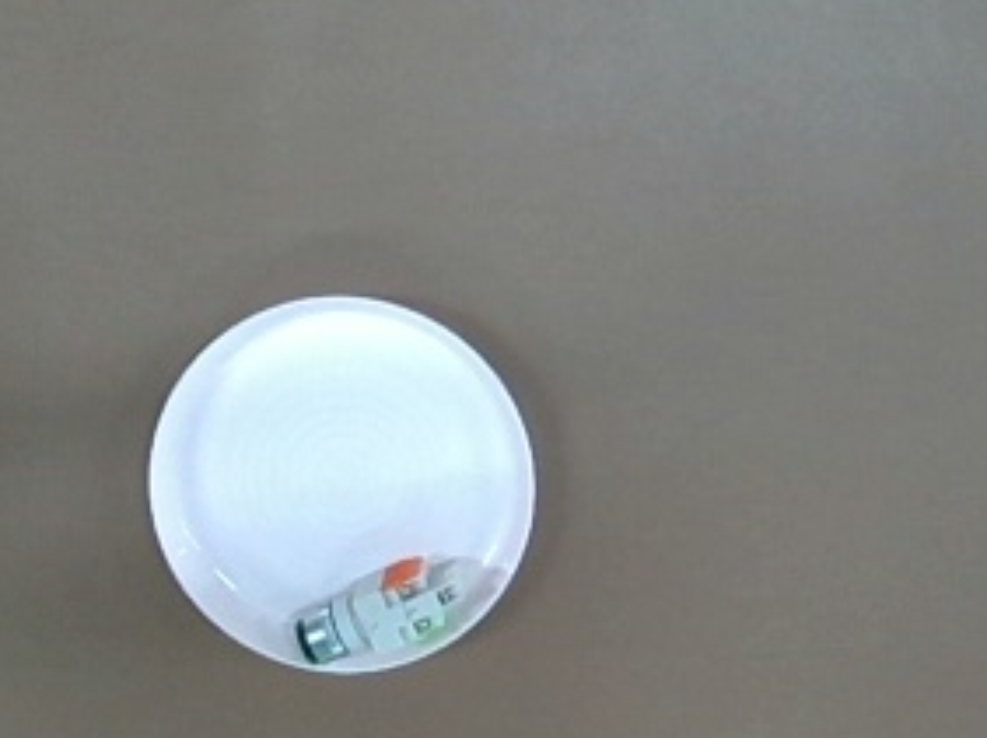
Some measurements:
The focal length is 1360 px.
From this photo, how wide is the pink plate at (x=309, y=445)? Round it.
Roughly 18 cm.
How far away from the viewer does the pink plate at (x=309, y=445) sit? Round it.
Close to 66 cm.
